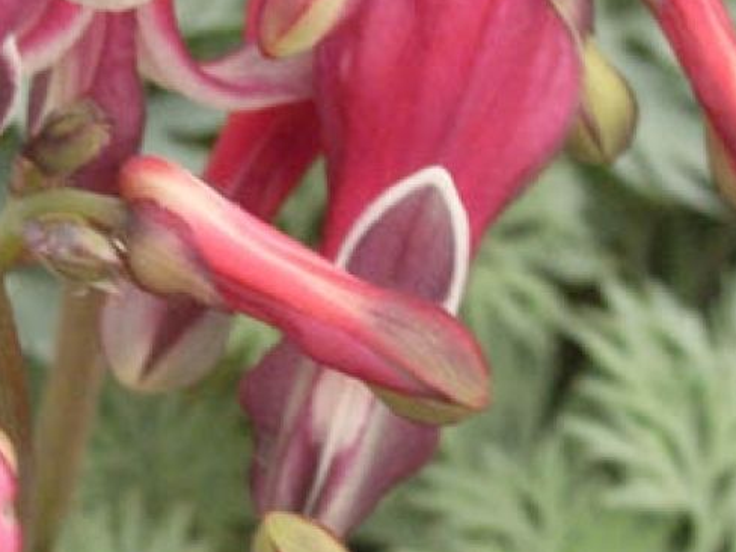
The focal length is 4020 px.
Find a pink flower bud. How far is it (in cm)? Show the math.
Position in the image: (297, 296)
Opposite edges: (121, 187), (486, 400)
Apparent size = sqrt((486 - 121)^2 + (400 - 187)^2) = 423 px
Physical size ≈ 1.4 cm
Distance from the camera = focal length * physical size / apparent size = 4020 * 1.4 / 423 = 13.3 cm
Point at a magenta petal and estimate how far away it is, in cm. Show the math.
Position in the image: (343, 410)
Opposite edges: (296, 510), (441, 171)
Apparent size = sqrt((441 - 296)^2 + (510 - 171)^2) = 369 px
Physical size ≈ 1.3 cm
Distance from the camera = focal length * physical size / apparent size = 4020 * 1.3 / 369 = 14.2 cm
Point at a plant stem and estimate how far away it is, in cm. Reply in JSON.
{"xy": [64, 417], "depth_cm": 16.3}
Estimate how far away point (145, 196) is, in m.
0.130
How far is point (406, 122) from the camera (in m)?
0.141
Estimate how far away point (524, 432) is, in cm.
19.7
